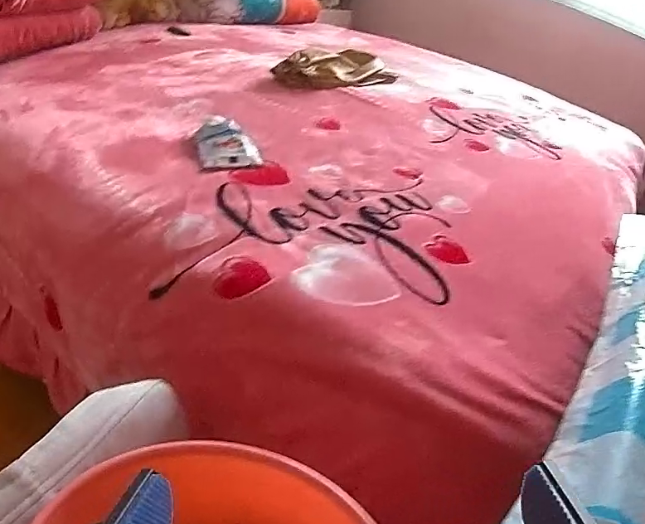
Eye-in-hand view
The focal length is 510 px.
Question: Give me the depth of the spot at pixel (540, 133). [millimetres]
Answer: 1065 mm.

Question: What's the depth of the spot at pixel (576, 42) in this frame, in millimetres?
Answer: 2321 mm.

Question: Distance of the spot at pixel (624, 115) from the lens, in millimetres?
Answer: 2307 mm.

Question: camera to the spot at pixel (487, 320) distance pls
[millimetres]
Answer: 456 mm.

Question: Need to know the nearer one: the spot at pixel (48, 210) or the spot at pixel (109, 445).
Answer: The spot at pixel (109, 445).

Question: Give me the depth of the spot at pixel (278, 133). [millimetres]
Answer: 815 mm.

